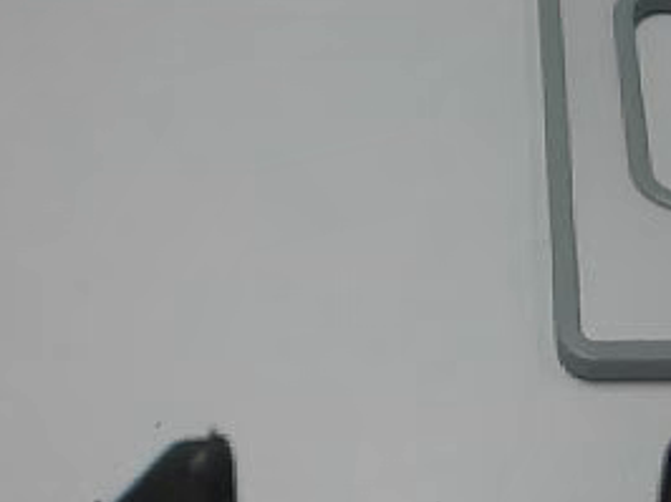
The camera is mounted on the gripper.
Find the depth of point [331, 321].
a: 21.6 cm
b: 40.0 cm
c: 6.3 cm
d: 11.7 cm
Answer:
b: 40.0 cm
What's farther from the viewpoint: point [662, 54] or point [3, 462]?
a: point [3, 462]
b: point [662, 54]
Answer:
b: point [662, 54]
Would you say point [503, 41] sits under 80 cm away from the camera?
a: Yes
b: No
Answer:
a: Yes
